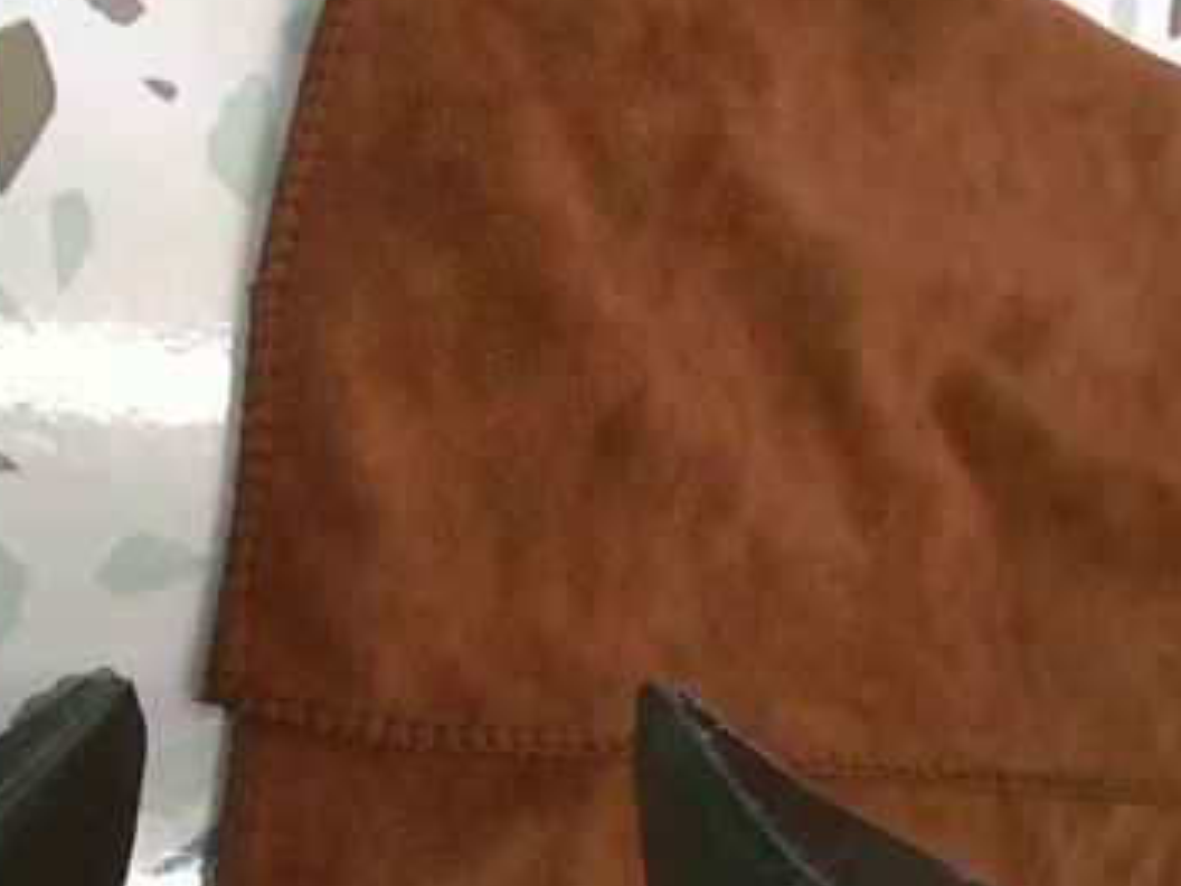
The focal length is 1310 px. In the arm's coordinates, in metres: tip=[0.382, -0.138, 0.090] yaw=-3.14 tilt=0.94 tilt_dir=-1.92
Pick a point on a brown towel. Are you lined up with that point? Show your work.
Brown towel: pixel (773, 317)
Going straight down, the gripper lands at: (198, 649)
Error right in the picture ≈ 0.115 m
Error up in the picture ≈ 0.064 m
Picture right, in the arm's axes = (cos(yaw), sin(yaw)) = (cos(-3.14), sin(-3.14)) = (-1.000, -0.002)
Picture up, in the arm's axes = (-sin(yaw), cos(yaw)) = (0.002, -1.000)
Move = error right * picture right + error up * picture up = 0.115 * (-1.000, -0.002) + 0.064 * (0.002, -1.000) = (-0.115, -0.064) m
Target = tip + move = (0.382, -0.138) + (-0.115, -0.064) = (0.267, -0.202) m
Distance to move = sqrt((-0.115)^2 + (-0.064)^2) = 0.132 m
Lined up (within 0.02 m)? 0.132 >= 0.02, so no
